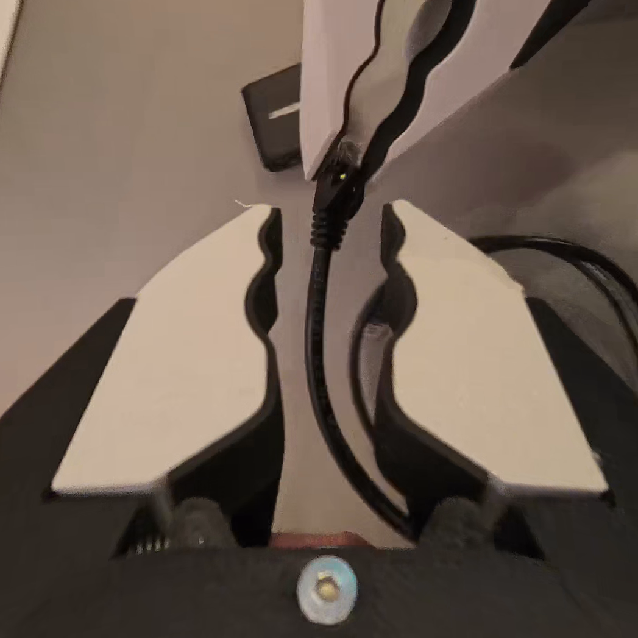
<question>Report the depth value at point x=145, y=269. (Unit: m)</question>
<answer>0.318 m</answer>
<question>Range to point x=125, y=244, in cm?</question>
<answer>32.1 cm</answer>
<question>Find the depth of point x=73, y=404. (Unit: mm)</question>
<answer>76 mm</answer>
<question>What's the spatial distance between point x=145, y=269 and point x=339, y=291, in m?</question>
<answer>0.128 m</answer>
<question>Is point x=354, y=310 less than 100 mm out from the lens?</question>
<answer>no</answer>
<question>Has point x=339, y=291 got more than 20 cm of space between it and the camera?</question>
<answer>yes</answer>
